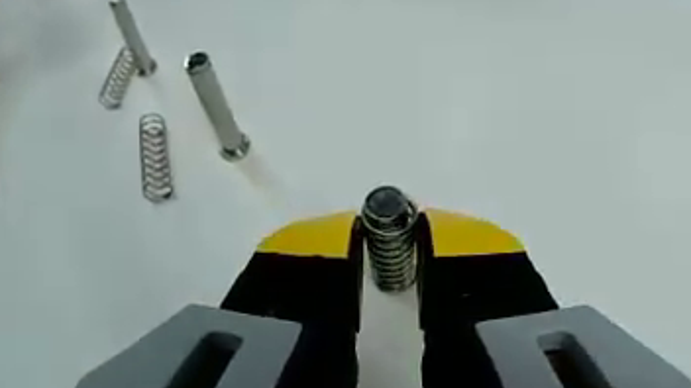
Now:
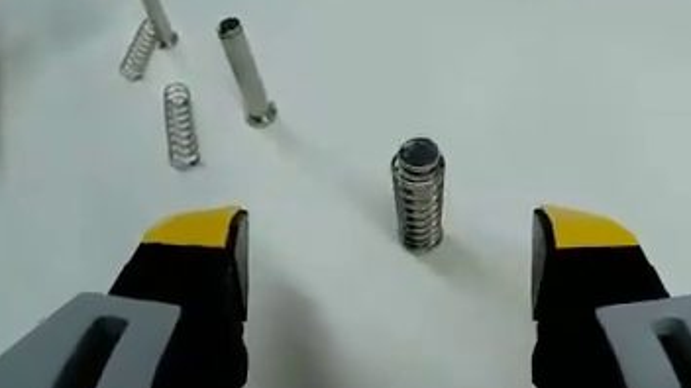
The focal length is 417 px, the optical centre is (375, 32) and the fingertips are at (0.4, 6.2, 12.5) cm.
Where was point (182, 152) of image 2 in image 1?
[156, 184]
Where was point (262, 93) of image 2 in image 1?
[232, 126]
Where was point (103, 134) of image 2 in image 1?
[82, 161]
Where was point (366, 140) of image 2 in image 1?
[339, 175]
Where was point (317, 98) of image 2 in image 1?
[290, 131]
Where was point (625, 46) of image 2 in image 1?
[611, 72]
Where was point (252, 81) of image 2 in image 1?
[222, 115]
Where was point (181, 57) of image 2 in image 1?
[159, 86]
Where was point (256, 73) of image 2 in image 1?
[226, 107]
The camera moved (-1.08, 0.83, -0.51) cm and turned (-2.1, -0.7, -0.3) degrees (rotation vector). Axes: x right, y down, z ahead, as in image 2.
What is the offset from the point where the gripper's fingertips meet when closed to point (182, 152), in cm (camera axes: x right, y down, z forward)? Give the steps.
Match in image 1: (156, 184)
Lens distortion: too large to triangulate
Depth ≈ 18.7 cm
Right of the camera ≈ -9.7 cm
Down from the camera ≈ 6.0 cm
Offset = (right, down, depth) − fingertips = (-9.7, 6.0, 18.7) − (0.4, 6.2, 12.5) = (-10.1, -0.2, 6.2) cm
Between the fingers? no
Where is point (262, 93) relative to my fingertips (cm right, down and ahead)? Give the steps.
Match in image 1: (232, 126)
Lens distortion: too large to triangulate
Depth ≈ 19.6 cm
Right of the camera ≈ -5.5 cm
Down from the camera ≈ 3.0 cm
Offset = (right, down, depth) − fingertips = (-5.5, 3.0, 19.6) − (0.4, 6.2, 12.5) = (-5.9, -3.2, 7.1) cm
Between the fingers? no
